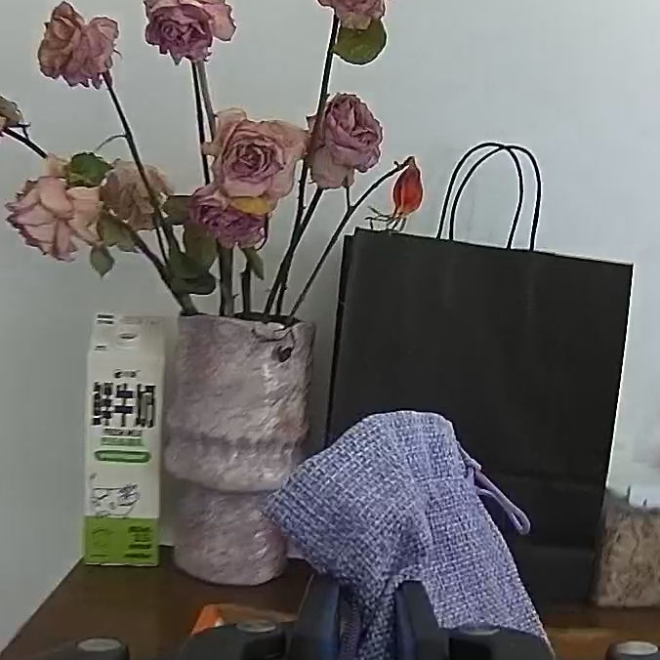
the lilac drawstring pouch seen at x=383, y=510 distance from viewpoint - 6in.
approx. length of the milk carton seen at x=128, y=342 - 9in.
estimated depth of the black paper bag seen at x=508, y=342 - 25in.
